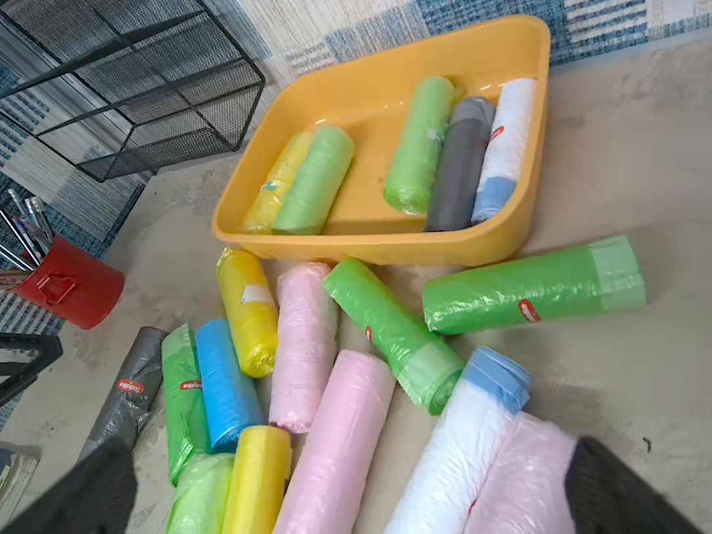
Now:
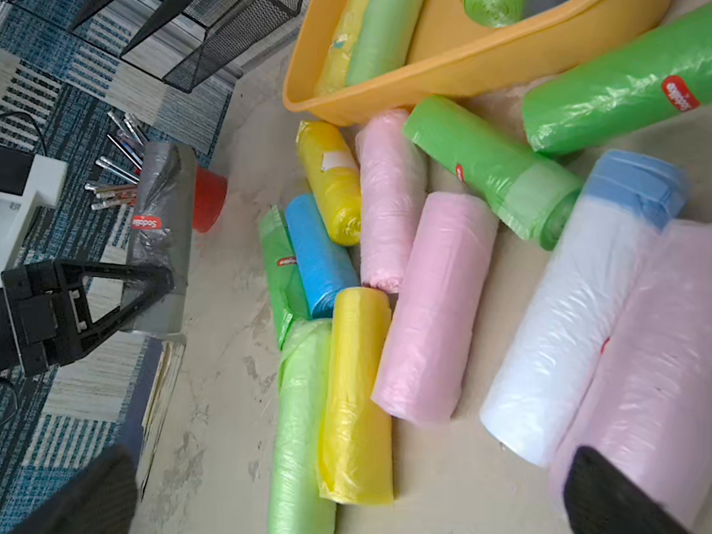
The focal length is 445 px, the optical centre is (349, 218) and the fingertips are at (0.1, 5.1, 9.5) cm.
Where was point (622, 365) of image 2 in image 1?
[483, 528]
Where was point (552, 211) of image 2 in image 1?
[440, 386]
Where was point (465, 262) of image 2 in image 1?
[367, 418]
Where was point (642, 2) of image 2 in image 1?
[509, 238]
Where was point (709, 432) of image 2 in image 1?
out of view
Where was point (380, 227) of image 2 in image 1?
[293, 371]
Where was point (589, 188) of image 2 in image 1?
[468, 374]
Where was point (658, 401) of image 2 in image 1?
out of view
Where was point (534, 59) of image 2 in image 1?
[433, 255]
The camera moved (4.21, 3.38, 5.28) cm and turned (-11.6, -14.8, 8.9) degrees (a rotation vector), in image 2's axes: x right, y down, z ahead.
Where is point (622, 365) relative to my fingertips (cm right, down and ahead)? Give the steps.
In image 1: (483, 528)
Lens distortion: small, but non-square pixels can throw off triangulation
Depth: about 18.8 cm
Right of the camera: about 11.6 cm
Down from the camera: about 5.8 cm
Offset = (right, down, depth) - fingertips = (11.6, 5.8, 18.8) - (0.1, 5.1, 9.5) = (11.5, 0.7, 9.3) cm
Is that point where the fingertips would close? no
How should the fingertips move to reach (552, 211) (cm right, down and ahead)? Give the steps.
In image 1: (440, 386)
Lens distortion: small, but non-square pixels can throw off triangulation
Depth: about 24.4 cm
Right of the camera = (x - centre x) * depth / focal length = (552 - 349) * 24.4 / 445 = 11.1 cm
Down from the camera = (y - centre y) * depth / focal length = (211 - 218) * 24.4 / 445 = -0.4 cm
Offset = (right, down, depth) - fingertips = (11.1, -0.4, 24.4) - (0.1, 5.1, 9.5) = (11.0, -5.5, 14.9) cm
Is that point where the fingertips would close? no
